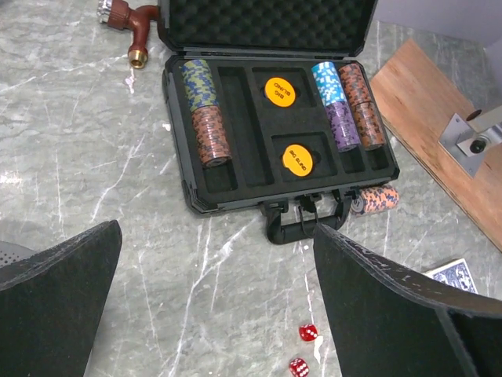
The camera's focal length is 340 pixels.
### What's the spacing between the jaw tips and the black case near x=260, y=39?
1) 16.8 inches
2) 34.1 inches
1

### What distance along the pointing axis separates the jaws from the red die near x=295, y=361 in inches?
0.9 inches.

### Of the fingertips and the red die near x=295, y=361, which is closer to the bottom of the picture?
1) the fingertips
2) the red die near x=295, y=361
2

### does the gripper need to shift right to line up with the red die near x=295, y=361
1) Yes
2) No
1

